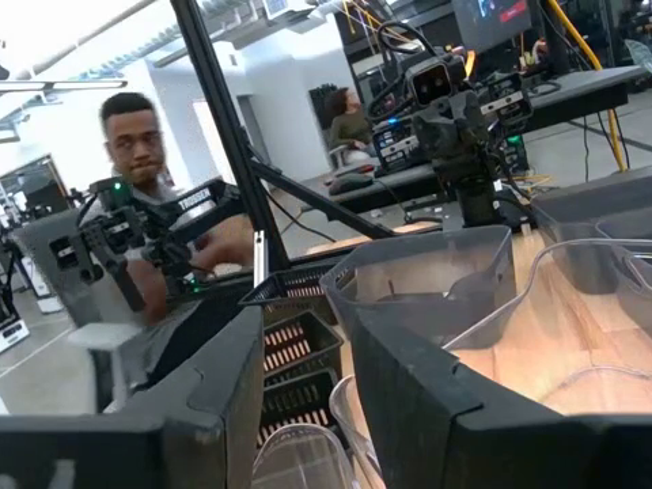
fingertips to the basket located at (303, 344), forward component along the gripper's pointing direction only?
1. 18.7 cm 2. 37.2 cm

2

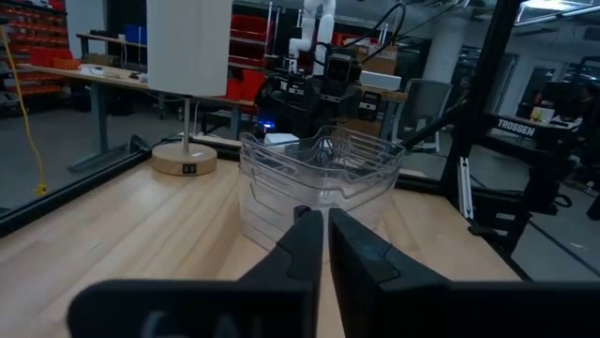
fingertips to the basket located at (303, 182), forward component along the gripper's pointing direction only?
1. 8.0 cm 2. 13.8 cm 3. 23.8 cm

3

